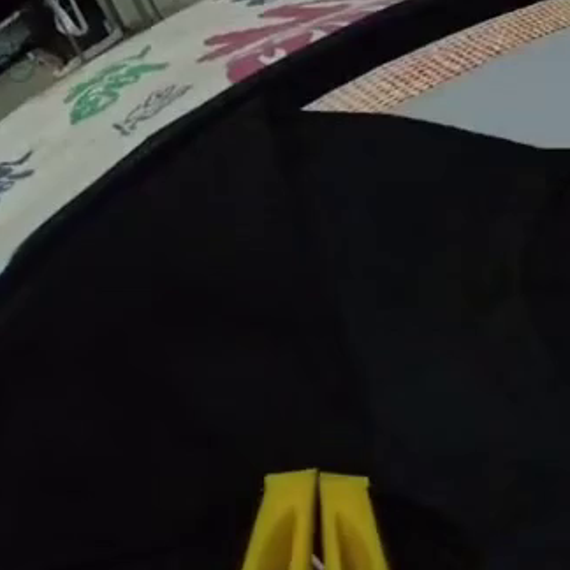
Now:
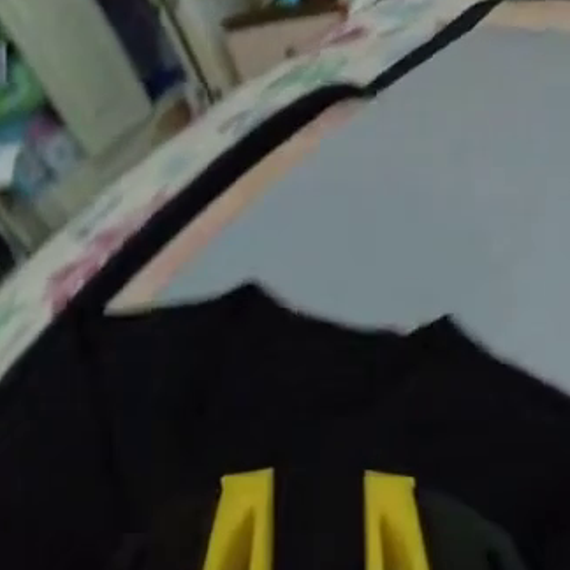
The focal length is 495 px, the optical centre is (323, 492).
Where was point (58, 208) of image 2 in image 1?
out of view
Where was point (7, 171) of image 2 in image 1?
out of view
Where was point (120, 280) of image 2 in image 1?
[344, 68]
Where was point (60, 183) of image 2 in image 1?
out of view
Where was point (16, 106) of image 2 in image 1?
out of view
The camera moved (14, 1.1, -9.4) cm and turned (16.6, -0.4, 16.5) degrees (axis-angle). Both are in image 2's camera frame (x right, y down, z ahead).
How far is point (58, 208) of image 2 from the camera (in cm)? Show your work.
In image 1: out of view, so can't triangulate
Depth ≈ 186.4 cm
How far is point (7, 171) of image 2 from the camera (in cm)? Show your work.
In image 1: out of view, so can't triangulate
Depth ≈ 122.4 cm
